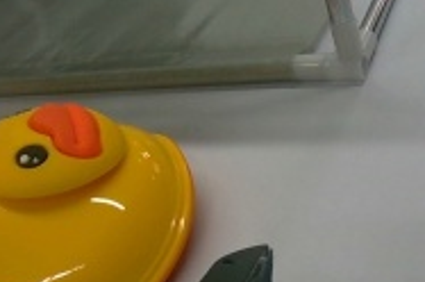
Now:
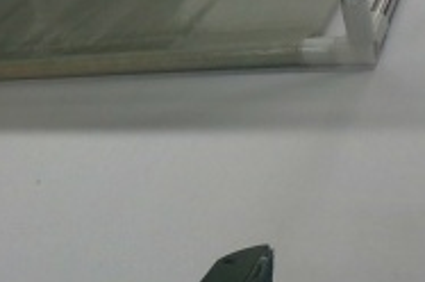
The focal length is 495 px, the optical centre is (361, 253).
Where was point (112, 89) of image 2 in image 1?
[110, 105]
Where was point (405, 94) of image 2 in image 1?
[393, 108]
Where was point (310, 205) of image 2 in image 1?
[299, 216]
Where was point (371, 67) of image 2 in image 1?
[360, 82]
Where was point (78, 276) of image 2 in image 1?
out of view
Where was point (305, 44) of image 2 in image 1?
[297, 60]
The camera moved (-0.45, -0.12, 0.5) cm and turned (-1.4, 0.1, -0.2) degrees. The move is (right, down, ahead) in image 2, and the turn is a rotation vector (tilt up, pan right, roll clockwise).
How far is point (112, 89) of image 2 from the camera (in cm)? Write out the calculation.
Same point in image 1: (110, 105)
Lens distortion: small
Without the rotation = (110, 105) rotated by (1.4, -0.1, 0.2) degrees = (108, 91)
Parallax in x = 108 − 112 = -4 px, too small to triangulate
Depth by eye ≈ 24.9 cm
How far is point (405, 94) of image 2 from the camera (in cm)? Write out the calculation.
Same point in image 1: (393, 108)
Lens distortion: small
Without the rotation = (393, 108) rotated by (1.4, -0.1, 0.2) degrees = (393, 95)
Parallax in x = 393 − 405 = -12 px
Pixels from centre = 393 − 361 = 32 px
Depth = (focal length × move right − pixels from centre × move ahead) ÷ parallax = (495 × (-0.45) − 32 × 0.5) ÷ (-12) = (-222.75 − 16) ÷ (-12) = -238.75 ÷ (-12) = 19.9 cm
